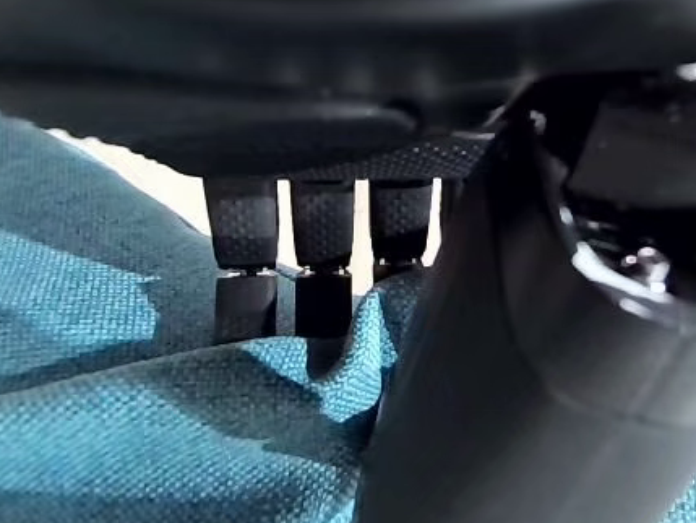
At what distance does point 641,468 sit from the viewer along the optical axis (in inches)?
2.89

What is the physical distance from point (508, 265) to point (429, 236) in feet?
0.166

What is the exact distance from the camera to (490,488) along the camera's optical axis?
85 mm

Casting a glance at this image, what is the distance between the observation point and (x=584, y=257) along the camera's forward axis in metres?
0.063

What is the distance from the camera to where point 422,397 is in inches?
3.63

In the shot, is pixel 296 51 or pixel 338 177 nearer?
pixel 296 51

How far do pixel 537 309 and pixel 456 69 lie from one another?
3.4 centimetres

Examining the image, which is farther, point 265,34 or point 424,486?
point 424,486

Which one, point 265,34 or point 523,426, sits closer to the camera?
point 265,34

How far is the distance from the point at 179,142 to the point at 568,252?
60mm

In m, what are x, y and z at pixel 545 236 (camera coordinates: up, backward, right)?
(0.003, -0.065, 0.027)

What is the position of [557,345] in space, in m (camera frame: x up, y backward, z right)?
(-0.011, -0.067, 0.029)

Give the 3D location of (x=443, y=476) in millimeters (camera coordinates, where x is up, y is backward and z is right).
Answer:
(-39, -91, 18)

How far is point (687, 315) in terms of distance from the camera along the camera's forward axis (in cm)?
5.9

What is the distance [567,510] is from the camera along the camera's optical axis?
81mm

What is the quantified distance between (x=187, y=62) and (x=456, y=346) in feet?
0.191

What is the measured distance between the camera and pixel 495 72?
0.060m

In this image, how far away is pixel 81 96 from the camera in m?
0.062

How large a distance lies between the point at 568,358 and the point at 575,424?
0.012 metres

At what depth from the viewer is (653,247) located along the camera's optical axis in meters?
0.070

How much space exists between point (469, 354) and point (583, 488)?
27mm
